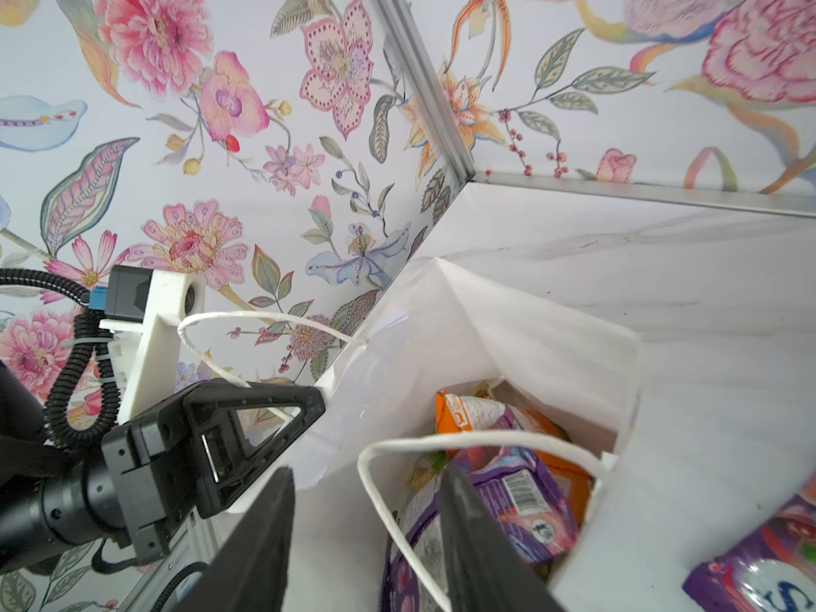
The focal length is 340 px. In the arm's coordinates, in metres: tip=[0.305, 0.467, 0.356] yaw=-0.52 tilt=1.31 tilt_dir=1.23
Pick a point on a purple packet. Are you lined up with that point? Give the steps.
Purple packet: at (516, 487)
Where the gripper would land, going straight down: (569, 599)
Offset right in the picture ≈ 0.011 m, after correcting for the viewing angle (in raw pixels, the point is left of the landing spot)
Offset up in the picture ≈ 0.041 m
Picture right, in the arm's axes = (cos(yaw), sin(yaw)) = (cos(-0.52), sin(-0.52)) = (0.868, -0.497)
Picture up, in the arm's axes = (-sin(yaw), cos(yaw)) = (0.497, 0.868)
Move = offset right · picture right + offset up · picture up = 0.011 · (0.868, -0.497) + 0.041 · (0.497, 0.868) = (0.030, 0.030) m
Goal = tip + move = (0.305, 0.467) + (0.030, 0.030) = (0.335, 0.497) m
Distance to move = √(0.030² + 0.030²) = 0.042 m
Lined up (within 0.02 m)? 0.042 ≥ 0.02, so no
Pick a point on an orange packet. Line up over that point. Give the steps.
Orange packet: at (464, 408)
Where the gripper would land, going straight down: (569, 599)
Offset right in the picture ≈ -0.018 m
Offset up in the picture ≈ 0.110 m
Picture right, in the arm's axes = (cos(yaw), sin(yaw)) = (cos(-0.52), sin(-0.52)) = (0.868, -0.497)
Picture up, in the arm's axes = (-sin(yaw), cos(yaw)) = (0.497, 0.868)
Move = offset right · picture right + offset up · picture up = -0.018 · (0.868, -0.497) + 0.110 · (0.497, 0.868) = (0.039, 0.104) m
Goal = tip + move = (0.305, 0.467) + (0.039, 0.104) = (0.344, 0.571) m
Distance to move = √(0.039² + 0.104²) = 0.111 m
Lined up before moving (within 0.02 m)? 0.111 ≥ 0.02, so no
